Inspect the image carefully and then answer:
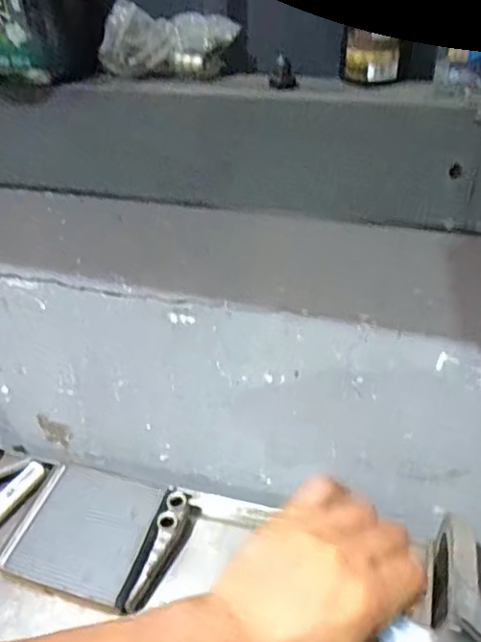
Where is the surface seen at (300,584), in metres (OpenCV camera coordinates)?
(0.031, 0.137, 0.308)

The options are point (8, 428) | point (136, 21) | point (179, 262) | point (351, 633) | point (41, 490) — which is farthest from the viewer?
point (8, 428)

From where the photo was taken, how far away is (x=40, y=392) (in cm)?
94.4

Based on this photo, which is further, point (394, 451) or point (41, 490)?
point (41, 490)

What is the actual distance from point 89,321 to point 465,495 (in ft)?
1.825

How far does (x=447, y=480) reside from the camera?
80.2 cm

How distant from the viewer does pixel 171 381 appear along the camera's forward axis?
832 millimetres

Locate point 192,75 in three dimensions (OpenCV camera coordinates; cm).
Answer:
(-4.0, -20.2, 50.2)

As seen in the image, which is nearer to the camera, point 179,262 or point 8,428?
point 179,262

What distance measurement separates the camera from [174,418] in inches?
34.80

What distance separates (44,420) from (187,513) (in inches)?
11.54

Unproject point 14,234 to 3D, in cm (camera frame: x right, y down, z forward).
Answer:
(-27.5, -10.5, 72.8)

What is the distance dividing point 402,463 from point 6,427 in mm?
663

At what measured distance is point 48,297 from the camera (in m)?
0.792

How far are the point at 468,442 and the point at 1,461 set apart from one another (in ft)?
2.397

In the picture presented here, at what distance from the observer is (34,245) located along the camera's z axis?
2.404 feet

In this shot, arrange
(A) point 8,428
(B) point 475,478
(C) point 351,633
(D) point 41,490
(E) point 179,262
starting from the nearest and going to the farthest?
1. (C) point 351,633
2. (E) point 179,262
3. (B) point 475,478
4. (D) point 41,490
5. (A) point 8,428

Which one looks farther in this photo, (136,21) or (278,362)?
(278,362)

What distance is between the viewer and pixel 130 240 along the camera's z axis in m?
0.687

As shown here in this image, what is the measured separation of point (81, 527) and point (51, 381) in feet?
0.733

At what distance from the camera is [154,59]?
19.57 inches

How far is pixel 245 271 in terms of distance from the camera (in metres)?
0.672

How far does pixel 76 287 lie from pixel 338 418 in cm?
37.9
